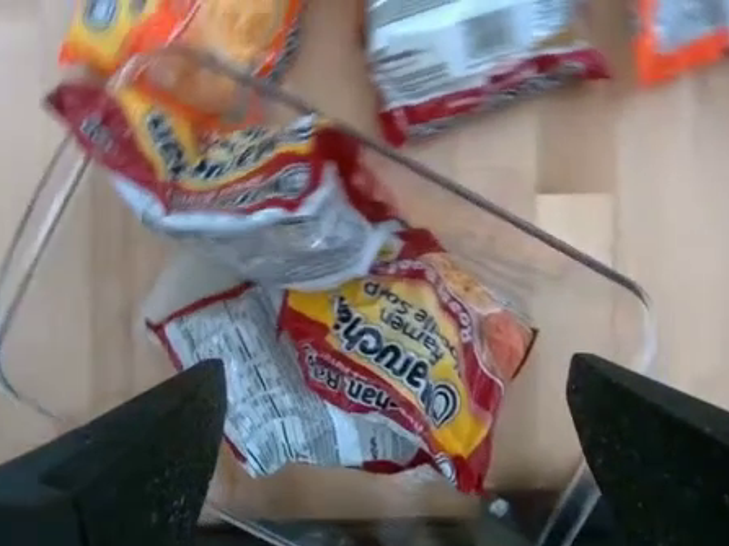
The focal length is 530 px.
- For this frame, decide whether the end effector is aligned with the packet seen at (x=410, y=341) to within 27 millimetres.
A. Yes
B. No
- B.
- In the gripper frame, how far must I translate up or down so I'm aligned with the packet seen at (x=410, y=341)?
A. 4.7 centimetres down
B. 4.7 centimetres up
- A.
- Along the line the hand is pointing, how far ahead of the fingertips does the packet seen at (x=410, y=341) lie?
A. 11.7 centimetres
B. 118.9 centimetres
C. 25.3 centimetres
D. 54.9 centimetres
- A.
